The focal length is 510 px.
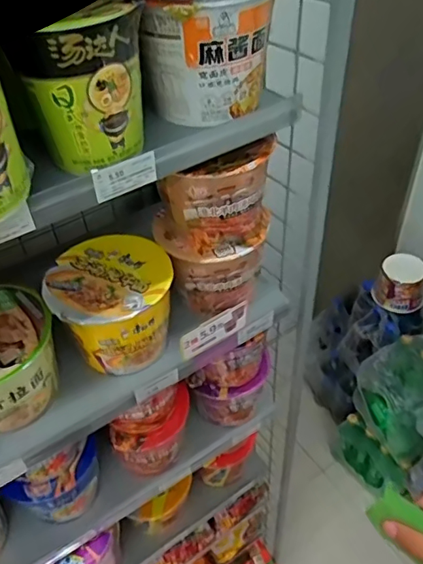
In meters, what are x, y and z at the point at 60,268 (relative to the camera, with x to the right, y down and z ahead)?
(-0.163, -0.015, 0.548)

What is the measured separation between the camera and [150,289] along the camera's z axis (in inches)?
20.30

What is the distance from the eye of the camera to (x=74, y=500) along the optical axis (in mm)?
678

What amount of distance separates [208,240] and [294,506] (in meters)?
1.283

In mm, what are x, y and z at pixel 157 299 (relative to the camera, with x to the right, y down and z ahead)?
(-54, 18, 508)

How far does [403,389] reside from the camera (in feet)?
4.569

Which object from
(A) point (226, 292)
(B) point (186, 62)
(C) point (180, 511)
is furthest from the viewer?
(C) point (180, 511)

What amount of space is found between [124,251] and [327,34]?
0.294 meters

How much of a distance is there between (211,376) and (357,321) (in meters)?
0.966

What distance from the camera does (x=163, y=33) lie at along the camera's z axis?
0.394 metres

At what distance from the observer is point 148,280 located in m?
0.527

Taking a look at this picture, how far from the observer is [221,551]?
1.177m

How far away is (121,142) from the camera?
394 millimetres

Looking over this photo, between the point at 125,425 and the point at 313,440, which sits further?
the point at 313,440

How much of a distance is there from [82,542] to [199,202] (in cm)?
52.1

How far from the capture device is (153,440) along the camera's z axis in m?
0.701

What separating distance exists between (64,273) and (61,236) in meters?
0.259

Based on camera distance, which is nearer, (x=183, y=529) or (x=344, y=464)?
(x=183, y=529)

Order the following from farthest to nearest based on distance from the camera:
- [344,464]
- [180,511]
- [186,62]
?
[344,464], [180,511], [186,62]

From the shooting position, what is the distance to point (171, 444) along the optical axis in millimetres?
720

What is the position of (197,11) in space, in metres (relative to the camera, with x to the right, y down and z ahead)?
(-0.010, -0.199, 0.373)

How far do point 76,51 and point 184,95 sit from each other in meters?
0.123

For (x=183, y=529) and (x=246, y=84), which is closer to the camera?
(x=246, y=84)
